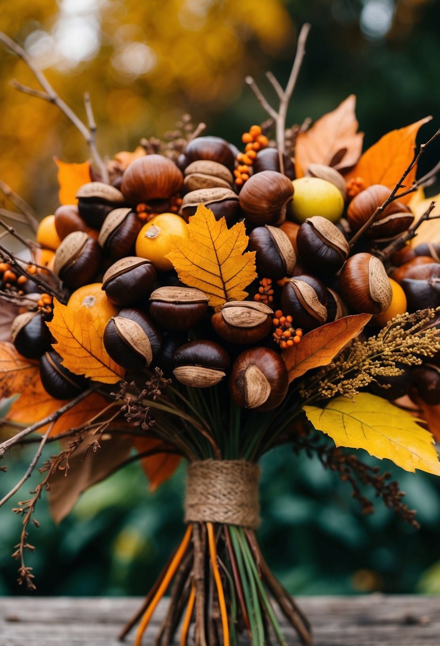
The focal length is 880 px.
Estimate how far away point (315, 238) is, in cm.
45.2
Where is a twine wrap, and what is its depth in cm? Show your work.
Location: (223, 493)
Edges: (186, 487), (258, 497)
Span in pixels = √((258 − 186)² + (497 − 487)²) = 73 px
Real span ≈ 4.1 cm
Distance = focal length × real span / span in pixels = 880 × 4.1 / 73 = 49.4 cm
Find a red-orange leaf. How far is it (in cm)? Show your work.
Location: (322, 344)
Edges: (287, 368), (369, 314)
Span in pixels = √((369 − 287)² + (368 − 314)²) = 98 px
Real span ≈ 5.0 cm
Distance = focal length × real span / span in pixels = 880 × 5.0 / 98 = 44.9 cm
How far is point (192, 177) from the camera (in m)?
0.476
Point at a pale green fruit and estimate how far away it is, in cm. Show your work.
Location: (316, 200)
Edges: (293, 195), (343, 205)
Span in pixels = √((343 − 293)² + (205 − 195)²) = 51 px
Real span ≈ 2.7 cm
Distance = focal length × real span / span in pixels = 880 × 2.7 / 51 = 46.6 cm
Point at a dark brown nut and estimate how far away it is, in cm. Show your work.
Location: (259, 379)
Edges: (255, 408), (262, 347)
Span in pixels = √((262 − 255)² + (408 − 347)²) = 61 px
Real span ≈ 3.0 cm
Distance = focal length × real span / span in pixels = 880 × 3.0 / 61 = 43.3 cm
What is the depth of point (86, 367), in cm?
45.9
